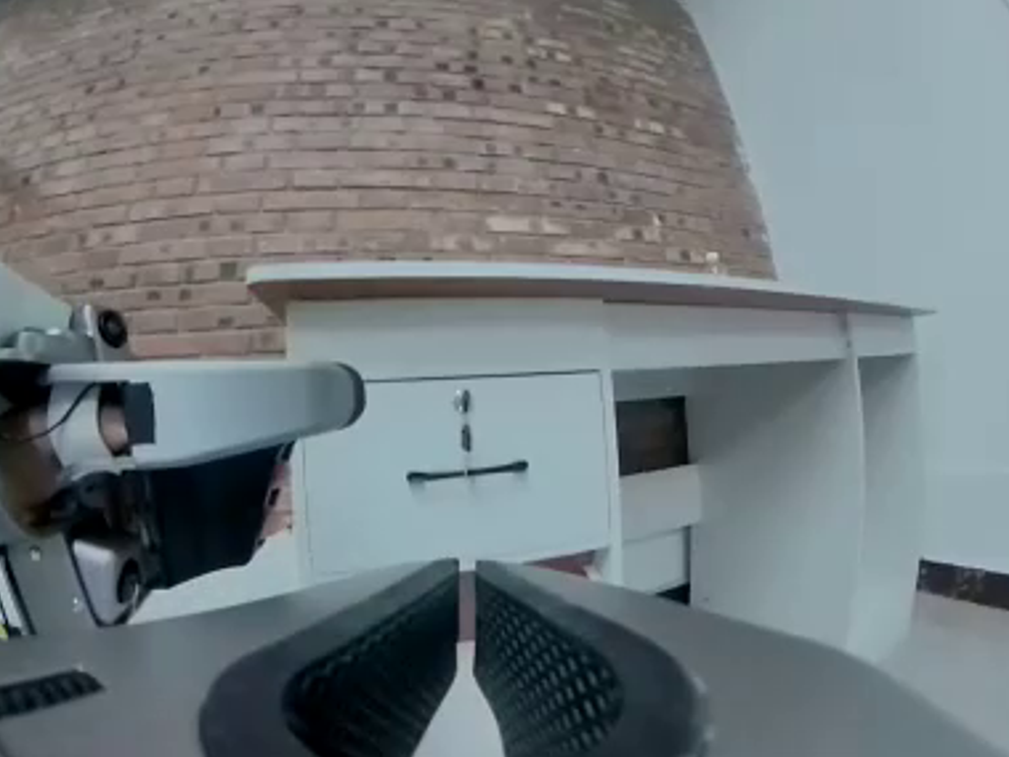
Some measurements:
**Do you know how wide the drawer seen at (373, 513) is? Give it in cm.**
My estimate is 17 centimeters.

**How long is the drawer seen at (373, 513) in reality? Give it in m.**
Around 0.30 meters long.

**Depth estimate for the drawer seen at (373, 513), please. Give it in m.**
Roughly 0.35 meters from the viewpoint.

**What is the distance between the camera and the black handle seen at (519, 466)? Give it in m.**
Roughly 0.37 meters.

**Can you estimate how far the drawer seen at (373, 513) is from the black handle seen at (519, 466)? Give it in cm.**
Approximately 14 centimeters.

